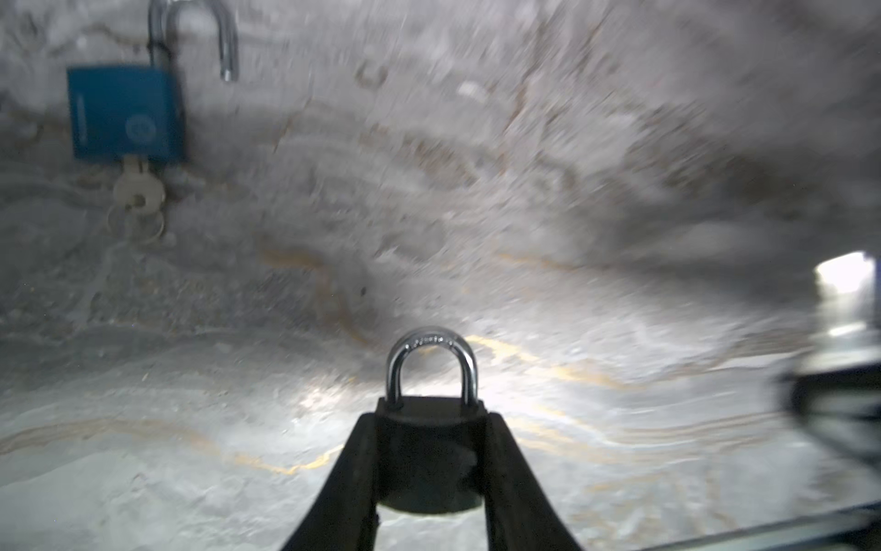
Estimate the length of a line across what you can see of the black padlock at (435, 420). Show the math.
True size: about 3.1 cm
Opposite edges: (376, 420), (485, 420)
Apparent size = 485 - 376 = 109 px
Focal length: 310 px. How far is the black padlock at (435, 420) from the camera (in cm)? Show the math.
Distance = focal length * true size / apparent size = 310 * 3.1 / 109 = 8.8 cm
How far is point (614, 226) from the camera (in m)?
0.17
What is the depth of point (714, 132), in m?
0.17
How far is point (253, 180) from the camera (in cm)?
14.5
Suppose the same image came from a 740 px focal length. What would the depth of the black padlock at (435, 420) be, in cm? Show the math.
Distance = focal length * true size / apparent size = 740 * 3.1 / 109 = 21.0 cm
